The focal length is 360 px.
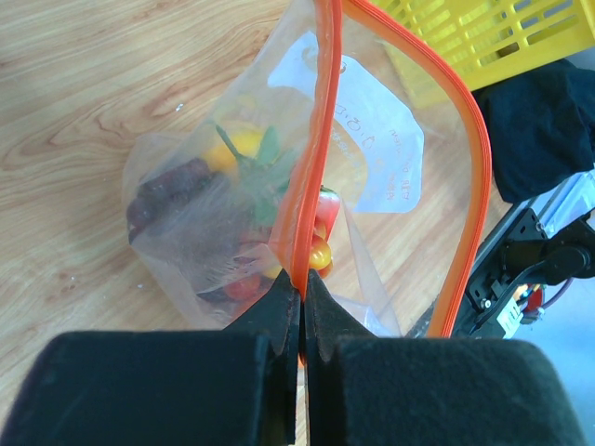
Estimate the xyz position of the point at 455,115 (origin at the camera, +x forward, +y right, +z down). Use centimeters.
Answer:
(51.7, 21.8, -15.9)

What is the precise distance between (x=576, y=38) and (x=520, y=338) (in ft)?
1.354

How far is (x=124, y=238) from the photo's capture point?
309mm

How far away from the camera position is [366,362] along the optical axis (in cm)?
3.3

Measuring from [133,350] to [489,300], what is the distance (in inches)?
21.80

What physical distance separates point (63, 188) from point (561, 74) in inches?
23.06

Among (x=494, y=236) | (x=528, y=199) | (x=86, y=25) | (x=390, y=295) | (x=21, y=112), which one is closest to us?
(x=21, y=112)

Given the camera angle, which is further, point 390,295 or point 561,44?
point 390,295

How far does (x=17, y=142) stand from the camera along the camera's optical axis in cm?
28.2

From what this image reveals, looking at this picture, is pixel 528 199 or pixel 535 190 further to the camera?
pixel 528 199

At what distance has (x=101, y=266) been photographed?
0.983ft

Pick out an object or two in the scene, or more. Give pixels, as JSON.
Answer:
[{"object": "zipper", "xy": [311, 139]}]

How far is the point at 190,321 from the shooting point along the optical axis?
0.323 m

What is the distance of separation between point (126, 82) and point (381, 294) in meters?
0.342

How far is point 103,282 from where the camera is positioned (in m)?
0.299

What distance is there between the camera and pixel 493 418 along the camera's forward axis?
0.098 ft

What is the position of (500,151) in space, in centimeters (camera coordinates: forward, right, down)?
(51.2, 28.0, -10.6)

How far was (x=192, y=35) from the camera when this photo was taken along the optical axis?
1.164 feet
